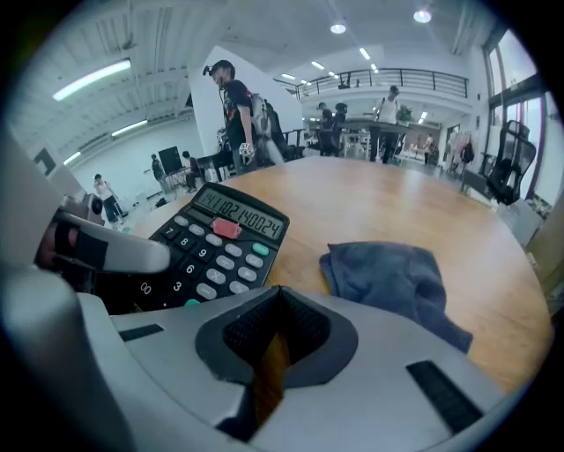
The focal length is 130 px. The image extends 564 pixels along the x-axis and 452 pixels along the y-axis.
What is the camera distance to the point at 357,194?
0.903 ft

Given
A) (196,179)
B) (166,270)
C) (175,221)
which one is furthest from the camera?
(196,179)

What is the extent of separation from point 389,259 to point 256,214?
139mm

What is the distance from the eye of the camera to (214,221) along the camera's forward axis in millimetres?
123

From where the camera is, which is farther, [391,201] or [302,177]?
[302,177]

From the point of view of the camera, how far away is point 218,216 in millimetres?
127

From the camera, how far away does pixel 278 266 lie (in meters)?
0.143

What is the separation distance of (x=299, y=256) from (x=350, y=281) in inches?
2.44

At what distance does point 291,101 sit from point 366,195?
5.287 meters

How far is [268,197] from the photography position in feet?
1.002

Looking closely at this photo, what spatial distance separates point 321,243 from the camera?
16.5 centimetres

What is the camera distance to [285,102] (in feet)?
11.258

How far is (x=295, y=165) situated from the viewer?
609 millimetres

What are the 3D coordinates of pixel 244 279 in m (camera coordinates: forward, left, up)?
(0.104, 0.031, -0.046)

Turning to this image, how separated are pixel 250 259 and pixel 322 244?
0.092 metres

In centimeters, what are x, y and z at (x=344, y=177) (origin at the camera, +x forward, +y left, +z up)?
(39.6, -20.2, 15.1)

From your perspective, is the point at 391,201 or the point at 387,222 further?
the point at 391,201
